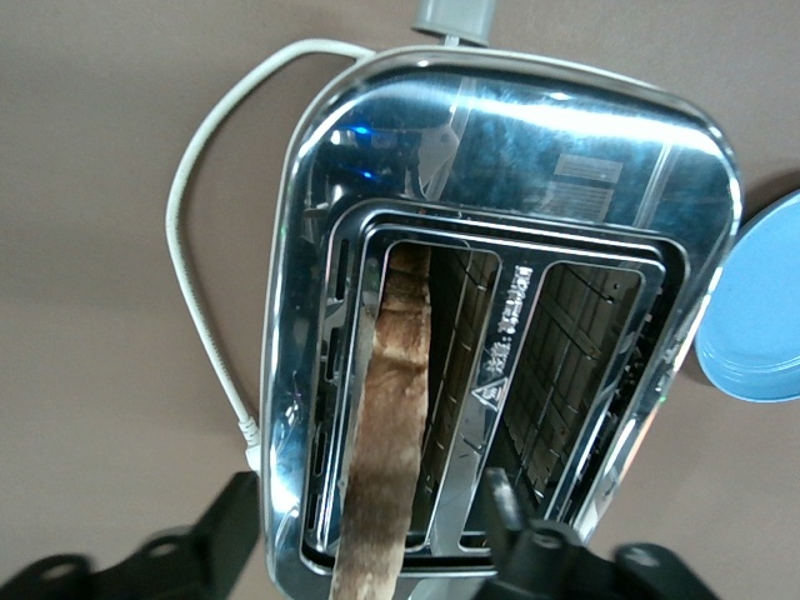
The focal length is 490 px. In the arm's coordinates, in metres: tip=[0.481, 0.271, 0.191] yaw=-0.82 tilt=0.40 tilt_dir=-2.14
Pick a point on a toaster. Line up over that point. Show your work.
Toaster: pixel (570, 194)
Where the gripper would land: (373, 488)
Gap right in the image ≈ 0.063 m
Gap up in the image ≈ 0.094 m
Image right, in the arm's axes = (cos(yaw), sin(yaw)) = (cos(-0.82), sin(-0.82)) = (0.682, -0.731)
Image up, in the arm's axes = (-sin(yaw), cos(yaw)) = (0.731, 0.682)
Move = gap right * image right + gap up * image up = 0.063 * (0.682, -0.731) + 0.094 * (0.731, 0.682) = (0.112, 0.018) m
Target = tip + move = (0.481, 0.271) + (0.112, 0.018) = (0.593, 0.289) m
Length of the move = sqrt(0.112^2 + 0.018^2) = 0.113 m
Lined up before moving (within 0.02 m)? 0.113 >= 0.02, so no
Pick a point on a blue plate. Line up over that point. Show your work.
Blue plate: pixel (748, 334)
Where the gripper would land: (373, 488)
Gap right in the image ≈ 0.320 m
Gap up in the image ≈ -0.080 m (measured parallel to the ground, though from here the point appears above the landing spot)
Image right, in the arm's axes = (cos(yaw), sin(yaw)) = (cos(-0.82), sin(-0.82)) = (0.682, -0.731)
Image up, in the arm's axes = (-sin(yaw), cos(yaw)) = (0.731, 0.682)
Move = gap right * image right + gap up * image up = 0.320 * (0.682, -0.731) + (-0.080) * (0.731, 0.682) = (0.160, -0.288) m
Target = tip + move = (0.481, 0.271) + (0.160, -0.288) = (0.641, -0.017) m
Length of the move = sqrt(0.160^2 + (-0.288)^2) = 0.329 m
Lined up before moving (within 0.02 m)? 0.329 >= 0.02, so no
